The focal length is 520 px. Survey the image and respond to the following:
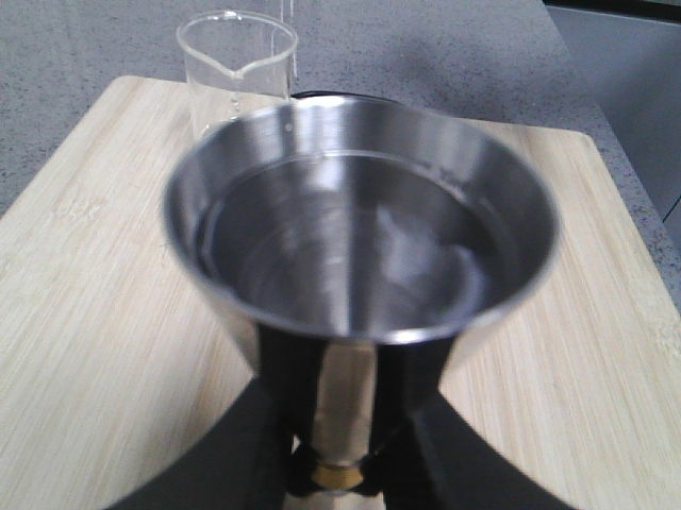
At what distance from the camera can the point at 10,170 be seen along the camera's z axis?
0.26m

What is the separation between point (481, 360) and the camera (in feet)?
0.63

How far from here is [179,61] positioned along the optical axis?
1.205 ft

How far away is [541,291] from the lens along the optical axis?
8.72 inches

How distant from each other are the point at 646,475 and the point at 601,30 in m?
0.71

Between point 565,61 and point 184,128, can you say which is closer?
point 184,128

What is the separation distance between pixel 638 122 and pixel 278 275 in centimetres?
88.6

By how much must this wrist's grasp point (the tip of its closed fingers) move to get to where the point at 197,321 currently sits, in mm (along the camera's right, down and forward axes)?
(-52, -1, 74)

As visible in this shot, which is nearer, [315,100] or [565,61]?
[315,100]

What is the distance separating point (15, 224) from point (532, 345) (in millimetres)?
209

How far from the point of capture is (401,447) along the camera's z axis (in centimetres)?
7.9

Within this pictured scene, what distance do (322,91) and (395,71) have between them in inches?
2.80

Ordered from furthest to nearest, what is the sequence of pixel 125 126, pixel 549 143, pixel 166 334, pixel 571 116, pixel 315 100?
1. pixel 571 116
2. pixel 549 143
3. pixel 125 126
4. pixel 166 334
5. pixel 315 100

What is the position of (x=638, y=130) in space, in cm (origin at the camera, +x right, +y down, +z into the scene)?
(46.9, -16.3, 83.4)

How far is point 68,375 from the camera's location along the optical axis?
169 millimetres

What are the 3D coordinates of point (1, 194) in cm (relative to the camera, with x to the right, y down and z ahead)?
(-16.0, -1.8, 25.0)

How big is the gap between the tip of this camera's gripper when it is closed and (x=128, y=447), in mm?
79

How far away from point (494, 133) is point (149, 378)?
23.3cm

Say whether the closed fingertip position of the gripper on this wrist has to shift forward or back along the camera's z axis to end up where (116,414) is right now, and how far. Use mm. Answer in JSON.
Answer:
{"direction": "forward", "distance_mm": 46}

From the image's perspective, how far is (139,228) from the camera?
8.67 inches

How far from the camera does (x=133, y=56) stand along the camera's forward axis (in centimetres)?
36.3

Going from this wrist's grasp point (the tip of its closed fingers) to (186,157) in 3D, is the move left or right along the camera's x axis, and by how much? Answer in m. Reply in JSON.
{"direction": "left", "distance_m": 0.022}

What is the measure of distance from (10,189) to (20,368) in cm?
12.1

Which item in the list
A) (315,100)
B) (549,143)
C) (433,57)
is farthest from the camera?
(433,57)

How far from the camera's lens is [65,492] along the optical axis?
5.68 inches

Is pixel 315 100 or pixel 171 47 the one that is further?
pixel 171 47

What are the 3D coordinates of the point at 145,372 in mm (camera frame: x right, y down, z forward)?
(-64, 46, 173)
